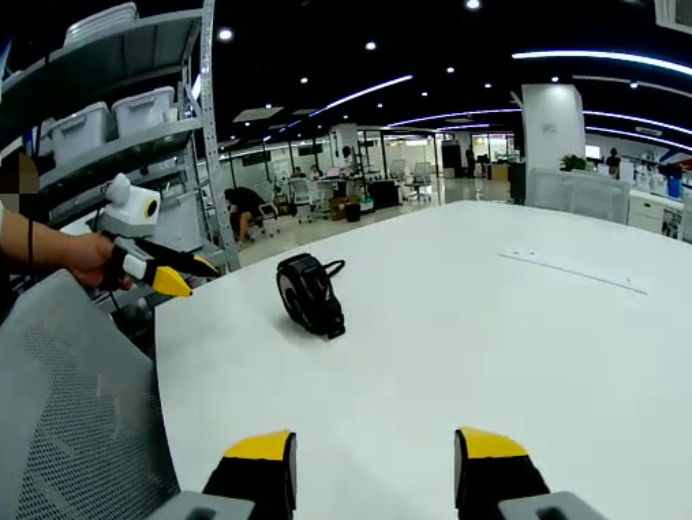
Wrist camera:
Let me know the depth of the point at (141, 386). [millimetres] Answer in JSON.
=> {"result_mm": 258}
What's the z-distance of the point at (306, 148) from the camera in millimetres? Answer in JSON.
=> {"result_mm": 5651}
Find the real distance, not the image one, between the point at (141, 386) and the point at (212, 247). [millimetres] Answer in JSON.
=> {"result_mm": 985}
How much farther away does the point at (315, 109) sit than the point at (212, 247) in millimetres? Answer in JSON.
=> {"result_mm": 4308}
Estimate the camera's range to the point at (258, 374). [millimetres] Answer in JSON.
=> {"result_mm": 273}
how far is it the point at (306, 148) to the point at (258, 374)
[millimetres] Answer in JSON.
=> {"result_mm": 5953}
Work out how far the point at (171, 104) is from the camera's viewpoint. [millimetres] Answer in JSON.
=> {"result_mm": 972}
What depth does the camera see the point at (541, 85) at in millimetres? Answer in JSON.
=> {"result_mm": 3649}
